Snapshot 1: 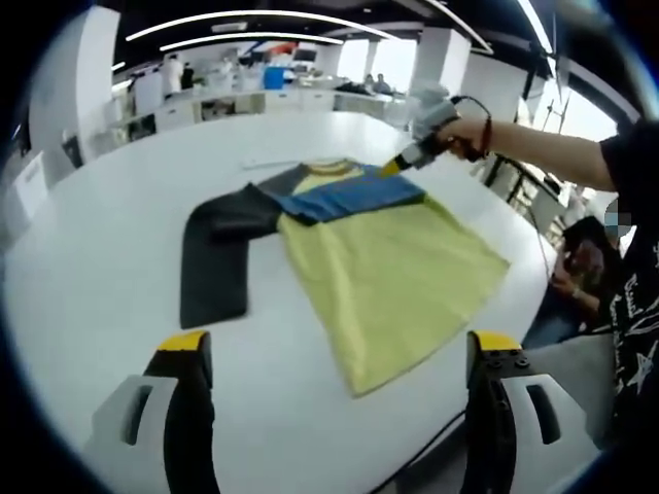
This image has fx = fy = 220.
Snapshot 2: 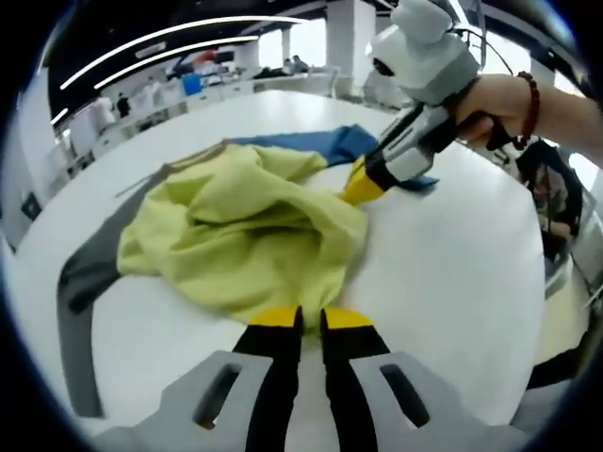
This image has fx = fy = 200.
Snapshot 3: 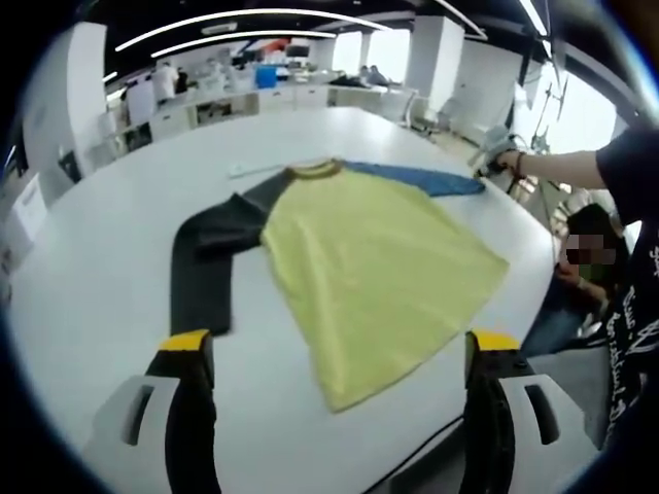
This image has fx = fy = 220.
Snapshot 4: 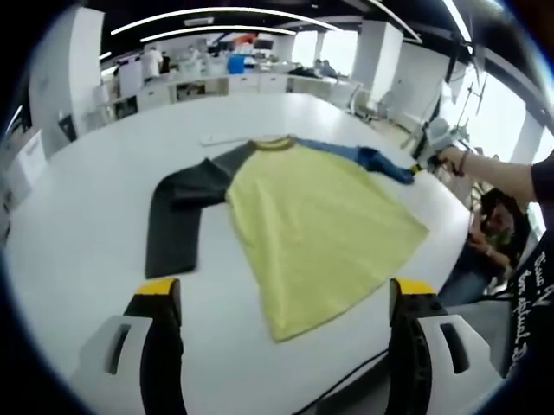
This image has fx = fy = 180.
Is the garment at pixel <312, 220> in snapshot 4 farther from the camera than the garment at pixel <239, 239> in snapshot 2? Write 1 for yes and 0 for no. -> 1
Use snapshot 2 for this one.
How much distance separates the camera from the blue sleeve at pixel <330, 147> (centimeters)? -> 29.1 centimeters
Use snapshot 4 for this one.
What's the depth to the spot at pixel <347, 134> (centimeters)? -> 62.2 centimeters
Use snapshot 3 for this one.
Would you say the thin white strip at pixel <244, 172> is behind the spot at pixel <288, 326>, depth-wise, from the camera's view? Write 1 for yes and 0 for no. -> 1
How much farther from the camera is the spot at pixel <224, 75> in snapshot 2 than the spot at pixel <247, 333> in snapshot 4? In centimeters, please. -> 359.2 centimeters
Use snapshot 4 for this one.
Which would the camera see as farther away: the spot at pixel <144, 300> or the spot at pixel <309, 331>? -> The spot at pixel <309, 331>
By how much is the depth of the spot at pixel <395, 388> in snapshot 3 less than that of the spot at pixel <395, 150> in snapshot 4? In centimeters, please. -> 42.7 centimeters
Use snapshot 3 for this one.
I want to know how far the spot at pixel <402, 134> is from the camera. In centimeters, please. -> 77.3 centimeters
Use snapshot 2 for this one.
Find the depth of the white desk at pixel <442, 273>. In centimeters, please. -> 13.8 centimeters
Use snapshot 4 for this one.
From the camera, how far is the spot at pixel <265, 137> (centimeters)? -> 51.1 centimeters
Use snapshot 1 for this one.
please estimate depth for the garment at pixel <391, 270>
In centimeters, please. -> 28.3 centimeters
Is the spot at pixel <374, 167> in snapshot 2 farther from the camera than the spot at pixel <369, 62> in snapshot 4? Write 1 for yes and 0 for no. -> 0
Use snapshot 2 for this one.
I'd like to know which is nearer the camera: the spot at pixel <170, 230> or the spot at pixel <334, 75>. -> The spot at pixel <170, 230>
